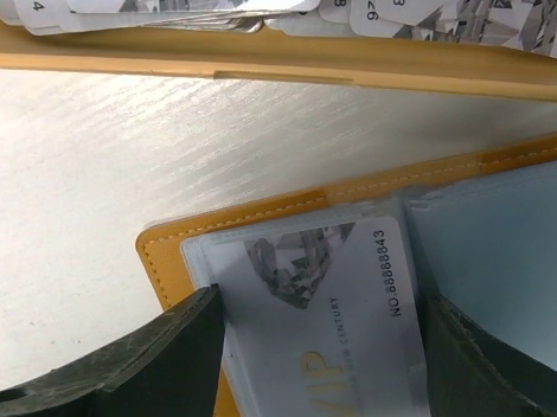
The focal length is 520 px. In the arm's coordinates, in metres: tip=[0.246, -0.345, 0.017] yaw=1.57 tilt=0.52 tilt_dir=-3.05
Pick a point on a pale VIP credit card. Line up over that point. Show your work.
Pale VIP credit card: pixel (322, 350)
Going straight down, the gripper lands at: (326, 299)
Offset right in the image ~ -0.001 m
Offset up in the image ~ -0.014 m
Image right, in the arm's axes = (cos(yaw), sin(yaw)) = (cos(1.57), sin(1.57)) = (0.001, 1.000)
Image up, in the arm's axes = (-sin(yaw), cos(yaw)) = (-1.000, 0.001)
Move = offset right * image right + offset up * image up = -0.001 * (0.001, 1.000) + (-0.014) * (-1.000, 0.001) = (0.014, -0.001) m
Target = tip + move = (0.246, -0.345) + (0.014, -0.001) = (0.260, -0.346) m
Length of the move = sqrt(0.014**2 + (-0.001)**2) = 0.014 m
Already lined up (within 0.02 m)? 0.014 < 0.02, so yes
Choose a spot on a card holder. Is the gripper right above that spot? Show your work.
Card holder: pixel (159, 242)
Going straight down, the gripper lands at: (326, 299)
Offset right in the image ~ -0.051 m
Offset up in the image ~ 0.014 m
Image right, in the arm's axes = (cos(yaw), sin(yaw)) = (cos(1.57), sin(1.57)) = (0.001, 1.000)
Image up, in the arm's axes = (-sin(yaw), cos(yaw)) = (-1.000, 0.001)
Move = offset right * image right + offset up * image up = -0.051 * (0.001, 1.000) + 0.014 * (-1.000, 0.001) = (-0.014, -0.051) m
Target = tip + move = (0.246, -0.345) + (-0.014, -0.051) = (0.232, -0.396) m
Length of the move = sqrt((-0.014)**2 + (-0.051)**2) = 0.053 m
Lined up (within 0.02 m)? 0.053 >= 0.02, so no
